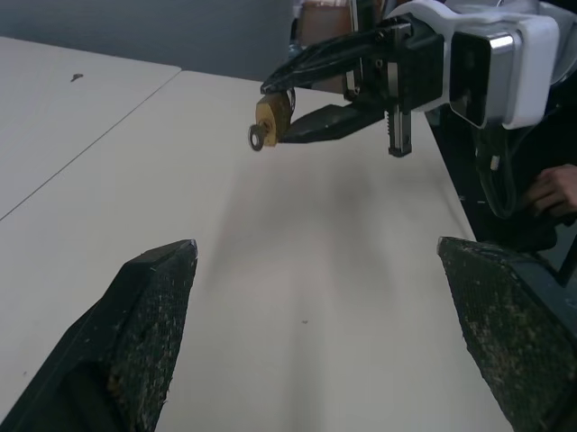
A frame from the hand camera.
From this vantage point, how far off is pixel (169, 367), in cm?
That's 7.8 centimetres.
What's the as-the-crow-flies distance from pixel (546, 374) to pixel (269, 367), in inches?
About 6.1 inches.
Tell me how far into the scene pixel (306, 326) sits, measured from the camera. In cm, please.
I'd estimate 22.0 centimetres.
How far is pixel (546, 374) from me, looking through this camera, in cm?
6.2 centimetres.
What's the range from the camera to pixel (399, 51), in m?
Maybe 0.177 metres.
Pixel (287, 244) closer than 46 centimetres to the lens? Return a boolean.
True
